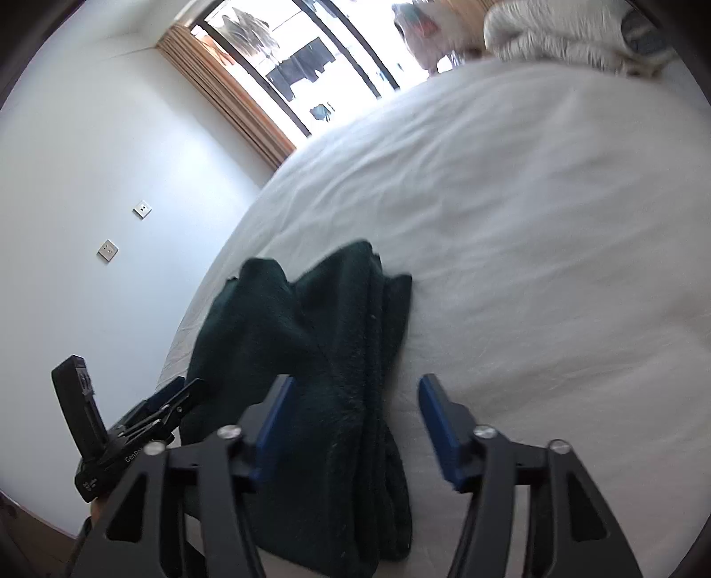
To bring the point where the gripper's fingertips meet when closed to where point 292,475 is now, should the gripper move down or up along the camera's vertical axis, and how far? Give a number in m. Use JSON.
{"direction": "down", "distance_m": 0.062}

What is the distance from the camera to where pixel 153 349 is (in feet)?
3.28

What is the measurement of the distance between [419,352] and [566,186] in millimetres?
222

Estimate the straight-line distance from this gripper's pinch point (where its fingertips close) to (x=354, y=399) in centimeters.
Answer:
1.4

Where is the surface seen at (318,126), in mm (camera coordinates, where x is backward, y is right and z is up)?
(-2154, -354, 1710)

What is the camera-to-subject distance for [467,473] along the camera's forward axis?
62 millimetres

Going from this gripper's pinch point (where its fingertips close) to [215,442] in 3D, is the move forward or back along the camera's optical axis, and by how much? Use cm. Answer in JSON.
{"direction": "back", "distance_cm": 5.9}

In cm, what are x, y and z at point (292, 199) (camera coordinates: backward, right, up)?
(-60.1, -15.1, 25.8)

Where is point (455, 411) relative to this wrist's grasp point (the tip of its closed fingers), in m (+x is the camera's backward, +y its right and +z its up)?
(0.042, 0.034, 0.000)

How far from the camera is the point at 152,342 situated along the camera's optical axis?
1.01 metres

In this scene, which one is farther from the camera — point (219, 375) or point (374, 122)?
point (374, 122)

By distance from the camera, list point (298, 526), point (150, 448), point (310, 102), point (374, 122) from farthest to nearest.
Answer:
point (310, 102) → point (374, 122) → point (298, 526) → point (150, 448)

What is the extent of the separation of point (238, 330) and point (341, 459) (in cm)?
16.1

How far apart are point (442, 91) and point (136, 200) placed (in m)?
1.50

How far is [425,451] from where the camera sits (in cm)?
14.4

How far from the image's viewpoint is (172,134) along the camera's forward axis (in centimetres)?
125.5

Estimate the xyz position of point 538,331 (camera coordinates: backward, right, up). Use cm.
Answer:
(-14.6, 11.7, -1.5)

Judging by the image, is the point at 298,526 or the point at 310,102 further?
the point at 310,102

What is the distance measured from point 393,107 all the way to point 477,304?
0.92 m

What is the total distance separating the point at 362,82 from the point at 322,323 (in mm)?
2502

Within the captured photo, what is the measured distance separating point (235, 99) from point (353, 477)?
2.52 meters

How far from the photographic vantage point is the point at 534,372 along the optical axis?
0.436 ft

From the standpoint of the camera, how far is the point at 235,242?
64.9 centimetres

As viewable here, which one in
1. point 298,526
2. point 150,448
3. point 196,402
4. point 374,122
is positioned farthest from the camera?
point 374,122

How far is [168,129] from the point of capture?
1.23m

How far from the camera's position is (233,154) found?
175.1 cm

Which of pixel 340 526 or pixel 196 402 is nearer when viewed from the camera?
pixel 340 526
